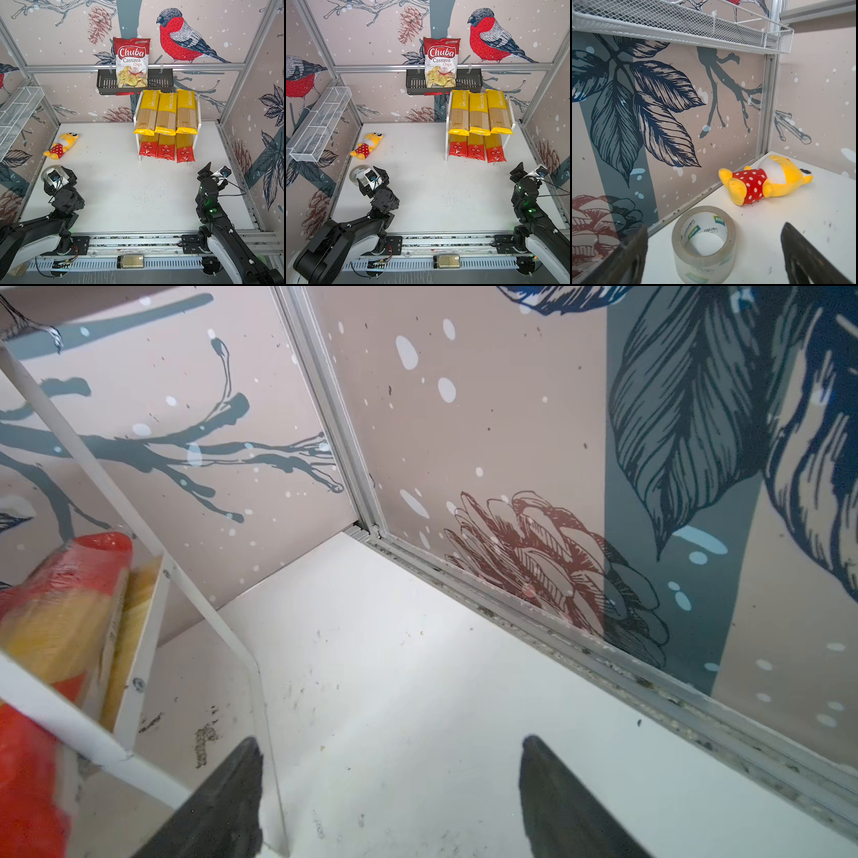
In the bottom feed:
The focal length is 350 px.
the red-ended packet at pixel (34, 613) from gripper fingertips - 23.0 cm.
